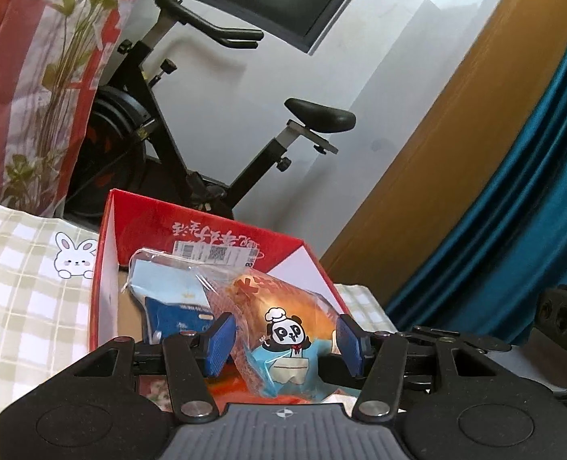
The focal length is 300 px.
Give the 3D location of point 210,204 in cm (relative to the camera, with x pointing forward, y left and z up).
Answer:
(88.8, 22.1, 7.7)

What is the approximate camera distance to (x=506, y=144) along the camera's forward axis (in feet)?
2.390

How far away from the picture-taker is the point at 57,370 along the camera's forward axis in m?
0.225

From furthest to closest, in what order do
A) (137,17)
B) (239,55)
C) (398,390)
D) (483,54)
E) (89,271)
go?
(239,55), (137,17), (483,54), (89,271), (398,390)

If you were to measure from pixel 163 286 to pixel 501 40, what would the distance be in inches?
40.19

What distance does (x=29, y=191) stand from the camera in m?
0.565

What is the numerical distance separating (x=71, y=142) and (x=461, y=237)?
4.093 feet

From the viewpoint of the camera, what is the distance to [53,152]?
2.048 feet

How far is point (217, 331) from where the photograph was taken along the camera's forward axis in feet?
0.370

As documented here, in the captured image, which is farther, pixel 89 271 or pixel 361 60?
pixel 361 60

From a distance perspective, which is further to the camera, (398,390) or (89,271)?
(89,271)

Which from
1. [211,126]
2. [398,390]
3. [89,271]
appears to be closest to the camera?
[398,390]

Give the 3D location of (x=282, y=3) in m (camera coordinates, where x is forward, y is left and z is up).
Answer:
(1.083, 0.008, 1.032)

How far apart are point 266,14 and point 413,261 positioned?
1.206 m

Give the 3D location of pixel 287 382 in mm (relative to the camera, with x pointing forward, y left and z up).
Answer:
(151, -2, -84)

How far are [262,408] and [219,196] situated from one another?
0.855 metres

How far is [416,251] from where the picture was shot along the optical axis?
907 millimetres

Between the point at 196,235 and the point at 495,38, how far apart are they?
92.1 centimetres

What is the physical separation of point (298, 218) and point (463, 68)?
89.2cm

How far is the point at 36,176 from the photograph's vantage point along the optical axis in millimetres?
577

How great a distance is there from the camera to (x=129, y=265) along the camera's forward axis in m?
0.372

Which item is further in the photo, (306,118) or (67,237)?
(306,118)

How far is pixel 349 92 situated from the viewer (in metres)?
1.213
